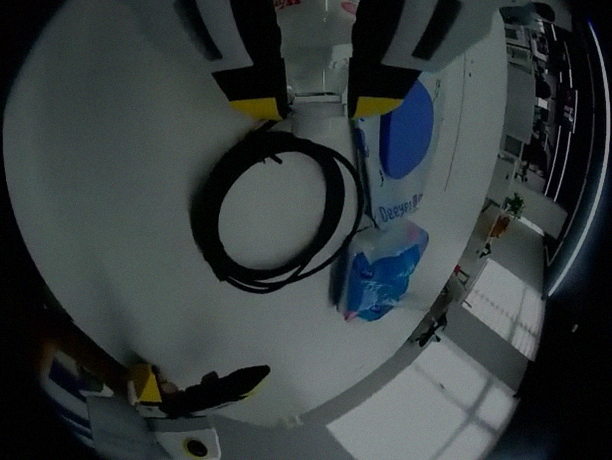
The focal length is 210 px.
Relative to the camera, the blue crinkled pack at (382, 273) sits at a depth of 8 in.
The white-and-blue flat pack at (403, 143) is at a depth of 7 in.
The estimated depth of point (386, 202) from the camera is 8 in.
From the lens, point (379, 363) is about 44 in away.
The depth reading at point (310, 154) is 6 in.
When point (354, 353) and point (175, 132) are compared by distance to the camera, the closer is point (175, 132).
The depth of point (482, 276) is 110 in.
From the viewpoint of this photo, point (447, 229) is 18 in away.
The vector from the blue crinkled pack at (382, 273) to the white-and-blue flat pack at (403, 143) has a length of 5 in.
